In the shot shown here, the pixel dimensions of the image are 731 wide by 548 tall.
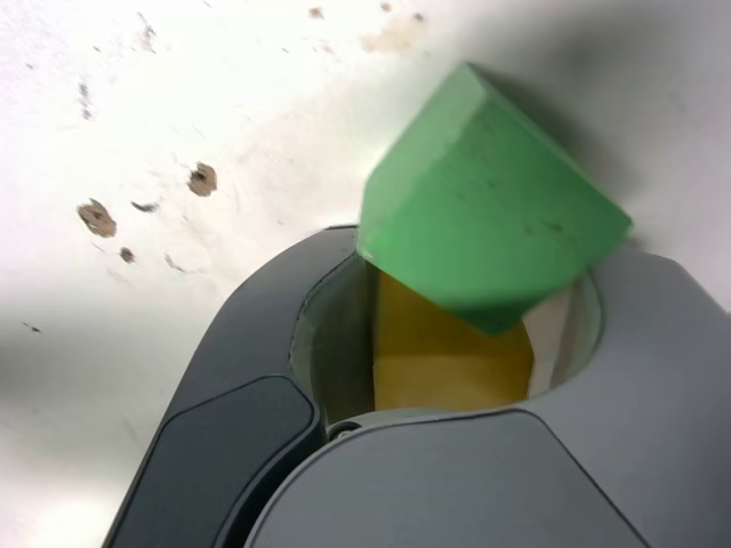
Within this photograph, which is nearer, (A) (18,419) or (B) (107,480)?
(A) (18,419)

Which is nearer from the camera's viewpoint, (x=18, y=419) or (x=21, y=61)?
(x=21, y=61)

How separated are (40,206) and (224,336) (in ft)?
0.322

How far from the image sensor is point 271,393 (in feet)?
0.236

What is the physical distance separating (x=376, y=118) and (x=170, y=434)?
0.290 ft

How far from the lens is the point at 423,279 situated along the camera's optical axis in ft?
0.301

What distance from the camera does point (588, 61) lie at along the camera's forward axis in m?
0.106

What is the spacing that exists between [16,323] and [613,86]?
213 millimetres

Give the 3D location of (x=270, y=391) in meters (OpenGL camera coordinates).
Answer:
(-0.015, -0.019, -0.072)

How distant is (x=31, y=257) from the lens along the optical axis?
15.0 centimetres

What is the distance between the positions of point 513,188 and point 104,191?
0.119 meters

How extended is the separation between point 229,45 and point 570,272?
0.096 meters

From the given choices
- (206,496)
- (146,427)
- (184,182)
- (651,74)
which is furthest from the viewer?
(146,427)

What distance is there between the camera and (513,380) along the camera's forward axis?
0.111 metres

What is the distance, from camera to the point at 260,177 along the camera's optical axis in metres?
0.128

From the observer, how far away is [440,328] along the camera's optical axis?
4.32 inches

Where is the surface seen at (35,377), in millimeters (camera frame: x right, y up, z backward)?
(-137, -43, -186)

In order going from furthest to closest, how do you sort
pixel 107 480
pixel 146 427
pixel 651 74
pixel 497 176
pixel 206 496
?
pixel 107 480, pixel 146 427, pixel 651 74, pixel 497 176, pixel 206 496

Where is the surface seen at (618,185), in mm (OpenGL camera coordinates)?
(71, 25, -123)

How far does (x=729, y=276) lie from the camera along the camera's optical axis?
0.137 meters

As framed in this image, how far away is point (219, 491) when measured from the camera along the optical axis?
6.0cm

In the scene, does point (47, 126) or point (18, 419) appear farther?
point (18, 419)

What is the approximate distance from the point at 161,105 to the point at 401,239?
0.079m
